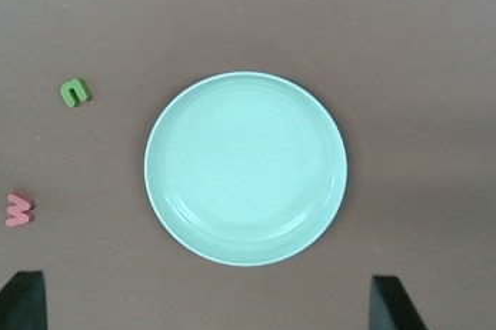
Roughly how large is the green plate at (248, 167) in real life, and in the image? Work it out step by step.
Real span ≈ 19.9 cm
Edge pixels: (145, 169), (346, 169)
Span in pixels = 346 − 145 = 201 px
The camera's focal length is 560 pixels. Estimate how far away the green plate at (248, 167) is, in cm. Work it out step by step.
Distance from the camera = focal length × real span ÷ span in pixels = 560 × 19.9 ÷ 201 = 55.4 cm
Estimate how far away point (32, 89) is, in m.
0.562
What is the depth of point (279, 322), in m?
0.594
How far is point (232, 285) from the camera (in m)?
0.589
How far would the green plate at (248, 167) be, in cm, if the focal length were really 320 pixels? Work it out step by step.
Distance from the camera = focal length × real span ÷ span in pixels = 320 × 19.9 ÷ 201 = 31.7 cm
